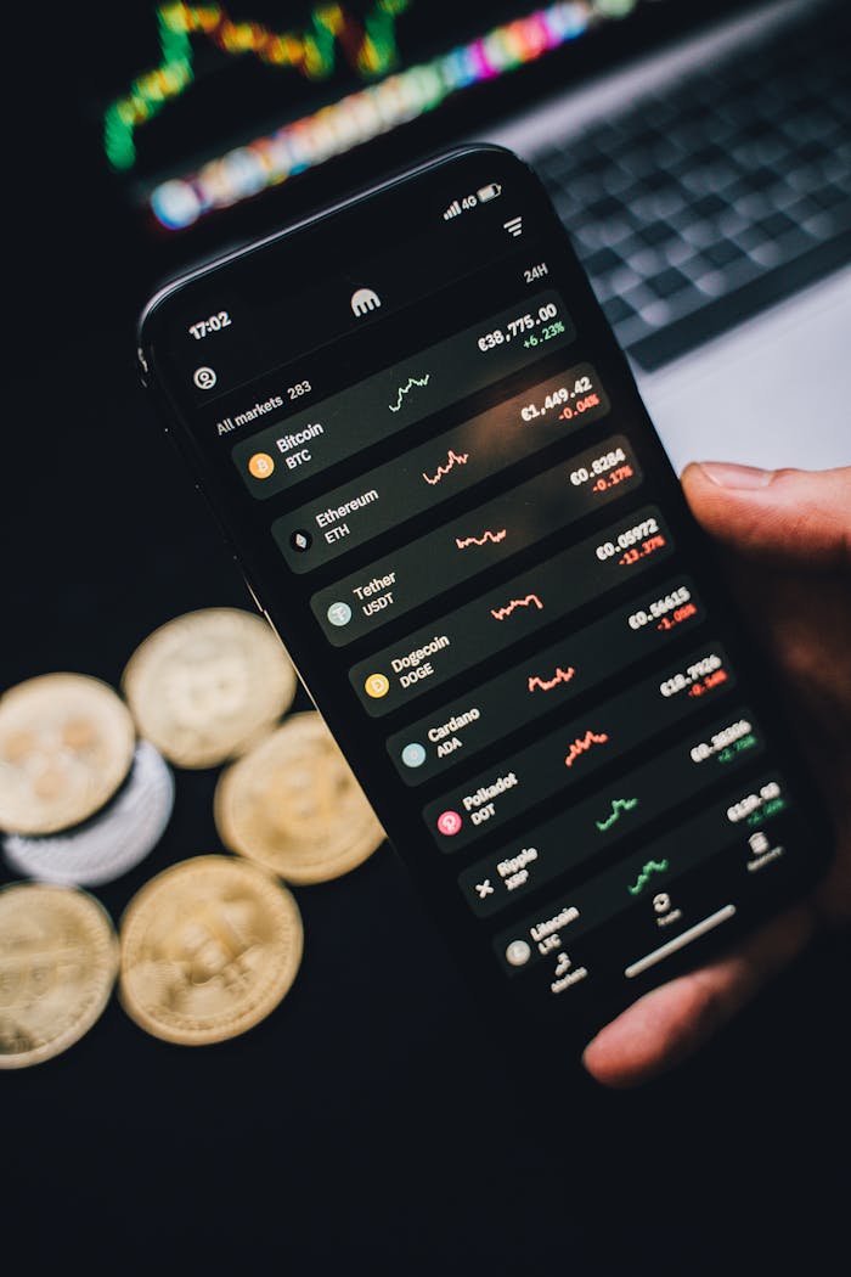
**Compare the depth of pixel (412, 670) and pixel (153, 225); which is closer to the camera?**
Pixel (412, 670)

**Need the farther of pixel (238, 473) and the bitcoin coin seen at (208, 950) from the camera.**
The bitcoin coin seen at (208, 950)

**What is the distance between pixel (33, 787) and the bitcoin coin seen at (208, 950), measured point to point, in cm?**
Around 5.4 centimeters

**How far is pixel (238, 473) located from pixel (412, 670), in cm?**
Around 4.6 centimeters

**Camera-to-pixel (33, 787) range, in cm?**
Around 28.1 centimeters

